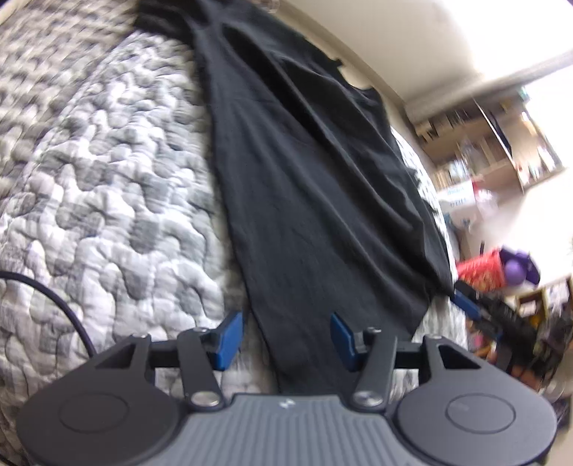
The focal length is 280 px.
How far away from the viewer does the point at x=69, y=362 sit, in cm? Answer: Roughly 8.9 cm.
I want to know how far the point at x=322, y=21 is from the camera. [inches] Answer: I'd say 67.6 in.
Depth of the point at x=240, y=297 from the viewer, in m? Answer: 0.167 m or so.
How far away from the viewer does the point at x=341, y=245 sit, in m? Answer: Roughly 0.239 m.
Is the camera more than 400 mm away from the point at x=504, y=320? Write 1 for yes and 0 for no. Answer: 0
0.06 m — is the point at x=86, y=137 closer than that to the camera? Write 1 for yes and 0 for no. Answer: 0
